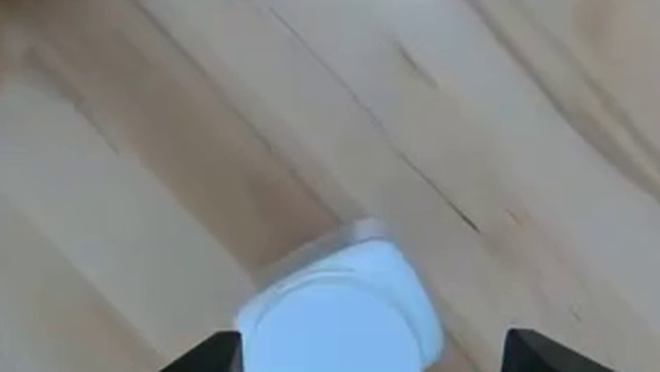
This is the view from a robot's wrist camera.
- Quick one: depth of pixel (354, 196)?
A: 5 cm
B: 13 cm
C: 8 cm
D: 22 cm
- D
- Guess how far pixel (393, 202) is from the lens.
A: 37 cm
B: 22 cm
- B
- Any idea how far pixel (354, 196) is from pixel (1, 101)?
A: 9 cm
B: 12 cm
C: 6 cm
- B
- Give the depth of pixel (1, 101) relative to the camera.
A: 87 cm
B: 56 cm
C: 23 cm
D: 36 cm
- C
